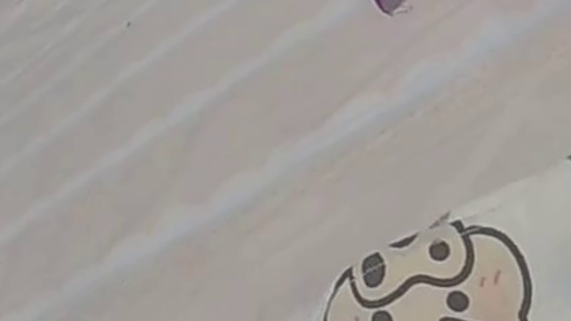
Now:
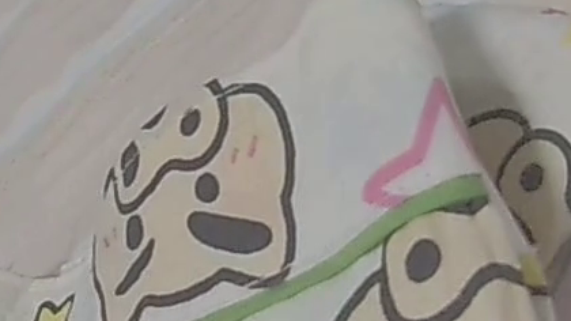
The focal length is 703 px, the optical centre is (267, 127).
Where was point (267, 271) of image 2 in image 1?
out of view
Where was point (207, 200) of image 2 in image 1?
[457, 309]
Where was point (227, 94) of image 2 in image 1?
[470, 234]
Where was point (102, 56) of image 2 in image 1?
[309, 152]
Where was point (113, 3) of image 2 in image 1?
[319, 105]
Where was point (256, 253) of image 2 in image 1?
out of view
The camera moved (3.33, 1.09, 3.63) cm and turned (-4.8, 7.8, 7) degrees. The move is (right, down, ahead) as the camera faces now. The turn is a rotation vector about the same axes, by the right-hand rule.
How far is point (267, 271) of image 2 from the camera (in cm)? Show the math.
Match in image 1: out of view, so can't triangulate
Depth by eye ≈ 10.0 cm
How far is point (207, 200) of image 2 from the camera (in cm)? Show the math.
Match in image 1: (457, 309)
Lens distortion: too large to triangulate
Depth by eye ≈ 11.1 cm
